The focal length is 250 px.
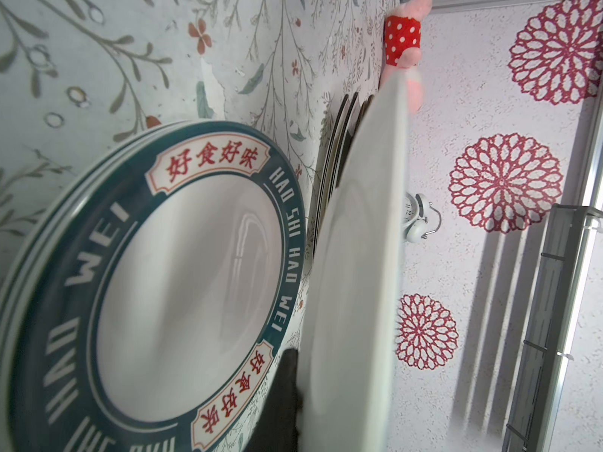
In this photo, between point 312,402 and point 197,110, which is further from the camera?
point 197,110

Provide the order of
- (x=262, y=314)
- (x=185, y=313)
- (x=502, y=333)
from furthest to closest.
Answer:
(x=502, y=333), (x=262, y=314), (x=185, y=313)

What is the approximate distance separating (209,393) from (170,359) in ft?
0.147

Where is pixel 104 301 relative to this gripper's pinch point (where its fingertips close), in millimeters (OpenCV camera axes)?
(-74, -23, 0)

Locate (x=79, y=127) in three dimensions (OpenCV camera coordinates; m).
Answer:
(-0.083, -0.035, 0.098)

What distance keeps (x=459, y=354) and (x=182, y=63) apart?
2.369ft

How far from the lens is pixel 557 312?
0.414m

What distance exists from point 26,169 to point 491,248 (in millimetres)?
705

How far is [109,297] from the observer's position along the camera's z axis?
0.098m

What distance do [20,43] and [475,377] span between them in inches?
30.93

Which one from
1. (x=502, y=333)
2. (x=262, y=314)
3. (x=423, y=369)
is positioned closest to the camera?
(x=262, y=314)

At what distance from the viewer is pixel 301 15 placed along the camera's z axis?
21.6cm

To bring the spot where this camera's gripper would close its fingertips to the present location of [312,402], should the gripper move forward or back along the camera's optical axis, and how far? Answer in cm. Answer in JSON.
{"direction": "back", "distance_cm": 2.8}

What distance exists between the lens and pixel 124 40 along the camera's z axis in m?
0.106

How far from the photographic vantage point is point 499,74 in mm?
546

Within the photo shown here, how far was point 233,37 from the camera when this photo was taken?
0.155 meters

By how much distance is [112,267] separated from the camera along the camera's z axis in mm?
95

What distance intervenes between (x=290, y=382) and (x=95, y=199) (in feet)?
0.258

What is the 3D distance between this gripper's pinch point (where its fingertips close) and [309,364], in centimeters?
1.5

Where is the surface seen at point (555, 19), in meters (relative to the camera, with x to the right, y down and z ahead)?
(0.542, -0.413, 0.503)

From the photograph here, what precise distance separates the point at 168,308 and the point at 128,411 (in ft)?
0.134

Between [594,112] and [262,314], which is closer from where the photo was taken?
[262,314]

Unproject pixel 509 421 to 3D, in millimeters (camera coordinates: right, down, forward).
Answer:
(390, 342, 465)

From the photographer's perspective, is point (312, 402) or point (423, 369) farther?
point (423, 369)

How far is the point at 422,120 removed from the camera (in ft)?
2.020

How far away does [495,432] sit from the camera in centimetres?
55.2

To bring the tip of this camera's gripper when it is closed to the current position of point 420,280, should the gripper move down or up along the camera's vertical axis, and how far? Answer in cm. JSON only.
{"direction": "down", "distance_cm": 7.8}
